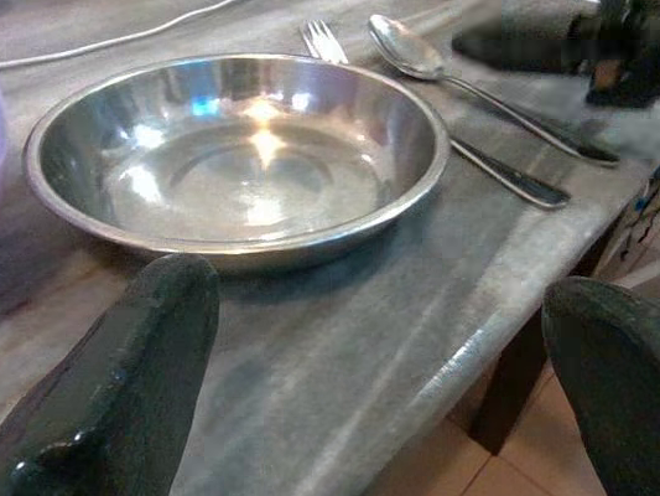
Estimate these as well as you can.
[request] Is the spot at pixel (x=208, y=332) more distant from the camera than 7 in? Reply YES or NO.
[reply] NO
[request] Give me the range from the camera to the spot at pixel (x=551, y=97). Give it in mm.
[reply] 305 mm
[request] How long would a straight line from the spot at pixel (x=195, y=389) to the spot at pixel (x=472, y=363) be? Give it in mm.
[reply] 96 mm
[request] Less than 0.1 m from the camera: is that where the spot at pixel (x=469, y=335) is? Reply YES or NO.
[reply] NO
